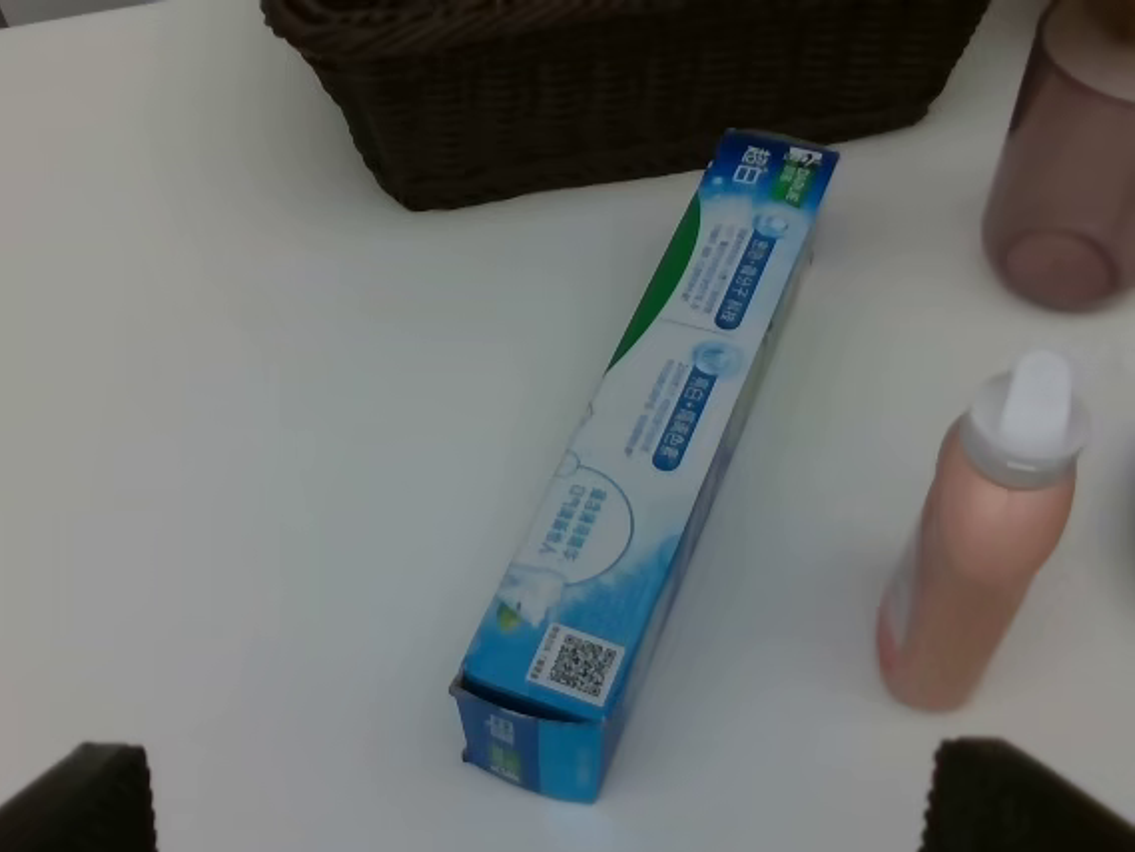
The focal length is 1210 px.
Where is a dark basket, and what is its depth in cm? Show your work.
Pixel: (477, 100)
Edges: (340, 104), (928, 104)
Span in pixels = 928 − 340 = 588 px
True span ≈ 23.8 cm
Distance from the camera = focal length × true span / span in pixels = 1210 × 23.8 / 588 = 49.0 cm
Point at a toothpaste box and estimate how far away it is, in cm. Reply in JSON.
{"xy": [547, 683], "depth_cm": 31.0}
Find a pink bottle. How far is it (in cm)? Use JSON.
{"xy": [1000, 499], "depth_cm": 29.1}
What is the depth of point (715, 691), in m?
0.371
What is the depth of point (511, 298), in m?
0.469
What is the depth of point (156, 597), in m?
0.399
